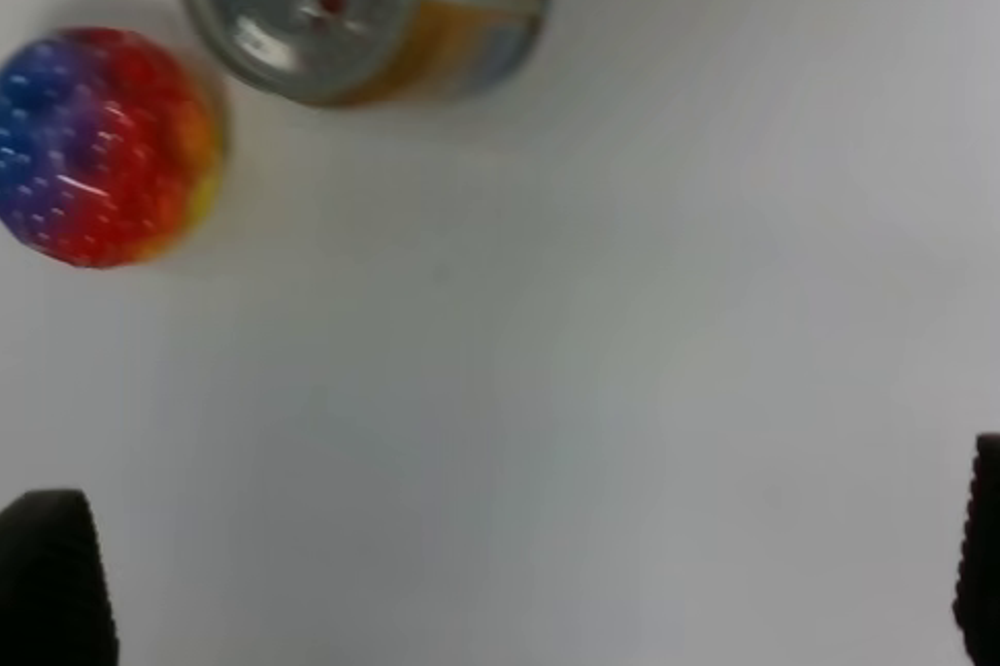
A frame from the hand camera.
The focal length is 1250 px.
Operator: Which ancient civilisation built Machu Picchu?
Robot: The Inca
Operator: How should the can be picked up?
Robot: Grip it gently around its sides so that it doesn't get dented.
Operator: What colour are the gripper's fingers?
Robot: Black
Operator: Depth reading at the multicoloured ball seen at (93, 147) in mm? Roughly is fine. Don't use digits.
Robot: three hundred thirty-six millimetres
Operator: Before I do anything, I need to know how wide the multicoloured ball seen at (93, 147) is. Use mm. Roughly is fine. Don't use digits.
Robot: sixty-five millimetres
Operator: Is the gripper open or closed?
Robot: Open
